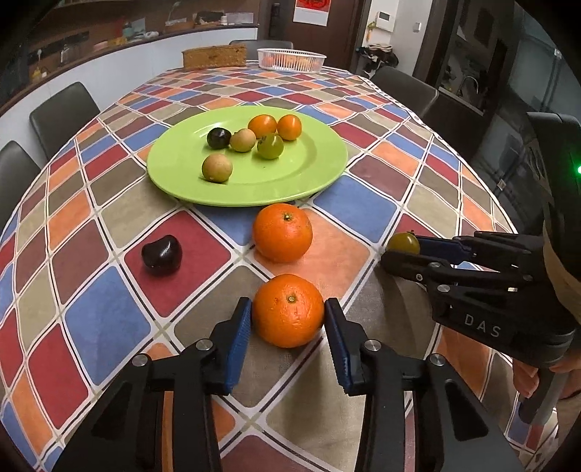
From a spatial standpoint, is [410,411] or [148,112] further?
[148,112]

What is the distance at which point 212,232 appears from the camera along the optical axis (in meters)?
0.164

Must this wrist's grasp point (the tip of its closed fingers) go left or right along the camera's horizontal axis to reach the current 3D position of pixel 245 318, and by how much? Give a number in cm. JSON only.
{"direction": "left", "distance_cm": 2.0}

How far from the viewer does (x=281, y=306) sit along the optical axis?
0.103 meters

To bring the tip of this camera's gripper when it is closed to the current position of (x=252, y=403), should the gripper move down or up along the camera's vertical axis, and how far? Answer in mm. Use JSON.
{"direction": "down", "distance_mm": 51}

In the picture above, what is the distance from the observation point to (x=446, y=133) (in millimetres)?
1576

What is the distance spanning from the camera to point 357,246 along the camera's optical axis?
0.561 feet

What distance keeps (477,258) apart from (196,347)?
19.1 centimetres

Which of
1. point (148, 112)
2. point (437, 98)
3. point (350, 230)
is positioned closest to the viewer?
point (350, 230)

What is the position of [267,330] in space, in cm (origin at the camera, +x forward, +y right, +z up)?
(10.4, -1.0, -4.1)

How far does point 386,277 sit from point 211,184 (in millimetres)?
161

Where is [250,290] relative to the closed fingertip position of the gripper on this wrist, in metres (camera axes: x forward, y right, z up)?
(0.010, -0.024, 0.007)

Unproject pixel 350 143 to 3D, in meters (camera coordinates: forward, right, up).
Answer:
(0.278, 0.087, 0.144)

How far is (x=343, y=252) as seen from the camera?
166mm

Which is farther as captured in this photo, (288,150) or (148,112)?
(148,112)

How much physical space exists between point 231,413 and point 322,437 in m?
0.053

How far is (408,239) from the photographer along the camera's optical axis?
15.0 cm

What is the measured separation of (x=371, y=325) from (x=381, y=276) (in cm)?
4.0

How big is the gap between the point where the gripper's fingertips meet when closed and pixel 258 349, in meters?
0.032

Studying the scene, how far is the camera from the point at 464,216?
22.4 centimetres

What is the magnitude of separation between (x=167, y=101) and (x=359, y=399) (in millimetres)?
562

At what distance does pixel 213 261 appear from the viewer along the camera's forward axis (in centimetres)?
15.0

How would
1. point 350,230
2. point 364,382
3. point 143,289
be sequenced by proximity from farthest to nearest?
point 350,230 → point 143,289 → point 364,382

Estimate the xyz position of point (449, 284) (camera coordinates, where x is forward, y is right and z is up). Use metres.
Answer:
(0.097, 0.088, -0.020)

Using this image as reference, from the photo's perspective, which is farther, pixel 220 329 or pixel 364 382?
pixel 220 329

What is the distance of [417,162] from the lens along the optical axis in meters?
0.281

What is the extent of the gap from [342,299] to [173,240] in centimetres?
12.0
